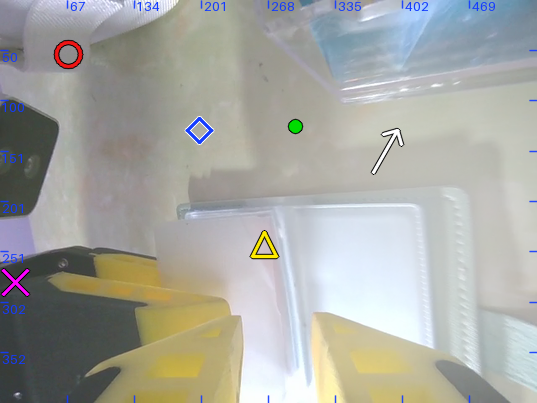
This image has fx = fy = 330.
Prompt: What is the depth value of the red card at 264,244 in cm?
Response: 15.3 cm

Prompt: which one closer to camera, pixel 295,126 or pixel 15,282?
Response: Pixel 15,282

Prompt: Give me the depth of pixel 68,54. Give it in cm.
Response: 19.3 cm

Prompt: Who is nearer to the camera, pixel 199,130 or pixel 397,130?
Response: Pixel 397,130

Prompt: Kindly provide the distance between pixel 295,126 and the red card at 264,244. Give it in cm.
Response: 5.5 cm

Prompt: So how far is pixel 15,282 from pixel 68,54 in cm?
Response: 14.8 cm

